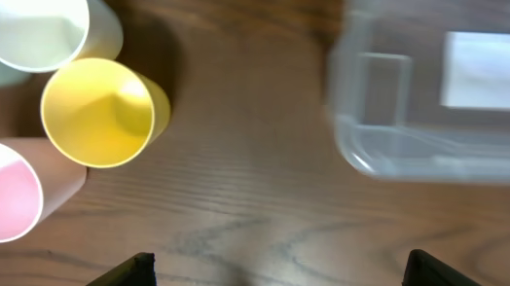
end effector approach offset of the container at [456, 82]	24.1 cm
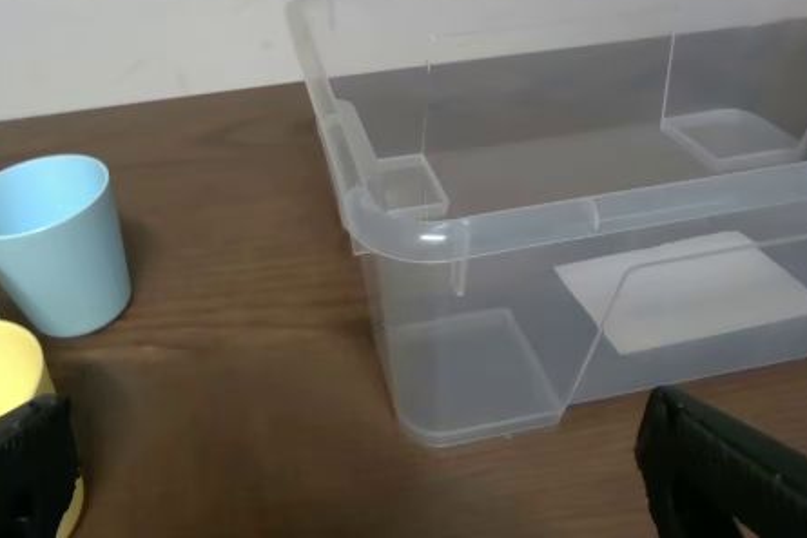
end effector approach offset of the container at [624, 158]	34.7 cm
